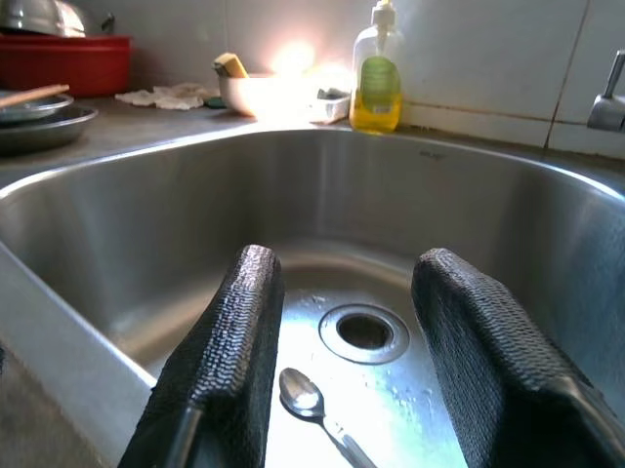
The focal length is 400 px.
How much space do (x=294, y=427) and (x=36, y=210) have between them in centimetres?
28.1

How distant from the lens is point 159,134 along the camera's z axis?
0.480m

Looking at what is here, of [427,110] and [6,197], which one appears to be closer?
[6,197]

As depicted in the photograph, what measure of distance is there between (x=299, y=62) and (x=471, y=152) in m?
0.329

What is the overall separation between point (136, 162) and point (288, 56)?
0.364 metres

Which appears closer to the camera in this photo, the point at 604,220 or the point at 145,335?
the point at 604,220

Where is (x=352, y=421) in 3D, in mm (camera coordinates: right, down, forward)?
(35, 173, 354)

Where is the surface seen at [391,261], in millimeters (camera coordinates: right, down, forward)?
(109, 46, 558)

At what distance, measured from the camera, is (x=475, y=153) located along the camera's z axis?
46.1 cm

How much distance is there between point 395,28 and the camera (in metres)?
0.492

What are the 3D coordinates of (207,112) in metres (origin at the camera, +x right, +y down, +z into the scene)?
(-0.169, -0.186, 0.629)

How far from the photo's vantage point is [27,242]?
304 millimetres

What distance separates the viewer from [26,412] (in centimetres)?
11.6

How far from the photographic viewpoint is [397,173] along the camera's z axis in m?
0.524

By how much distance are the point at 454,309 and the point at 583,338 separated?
33.0cm

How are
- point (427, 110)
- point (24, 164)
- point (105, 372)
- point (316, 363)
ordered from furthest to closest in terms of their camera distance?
point (427, 110)
point (316, 363)
point (24, 164)
point (105, 372)

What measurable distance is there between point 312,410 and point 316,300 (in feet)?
0.584

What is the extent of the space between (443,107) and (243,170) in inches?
10.87

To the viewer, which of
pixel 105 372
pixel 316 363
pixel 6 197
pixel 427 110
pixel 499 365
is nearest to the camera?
pixel 499 365

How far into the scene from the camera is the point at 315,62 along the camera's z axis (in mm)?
623

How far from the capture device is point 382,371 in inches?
16.30

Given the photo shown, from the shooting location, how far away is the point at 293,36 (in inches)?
24.96

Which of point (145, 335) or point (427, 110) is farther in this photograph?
point (427, 110)
